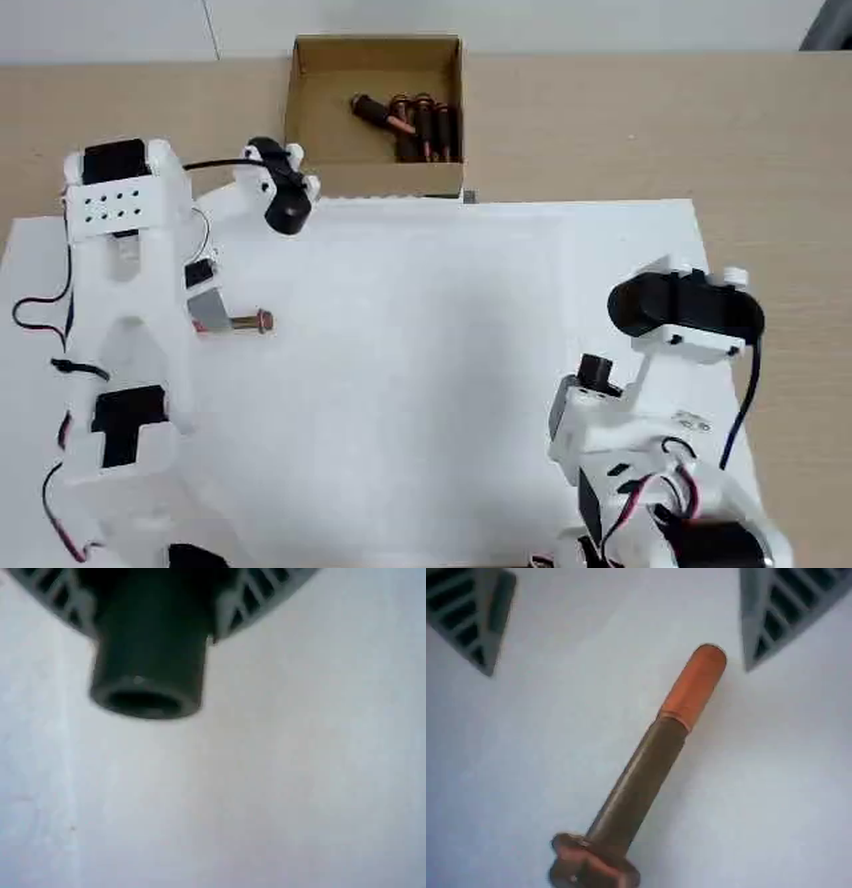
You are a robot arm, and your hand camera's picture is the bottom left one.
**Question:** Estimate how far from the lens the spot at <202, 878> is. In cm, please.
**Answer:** In this image, the depth of the spot at <202, 878> is roughly 25.2 centimetres.

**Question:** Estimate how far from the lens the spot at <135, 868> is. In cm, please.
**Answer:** In this image, the depth of the spot at <135, 868> is roughly 26.7 centimetres.

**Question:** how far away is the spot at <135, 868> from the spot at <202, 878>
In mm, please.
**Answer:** The distance of the spot at <202, 878> from the spot at <135, 868> is about 61 millimetres.

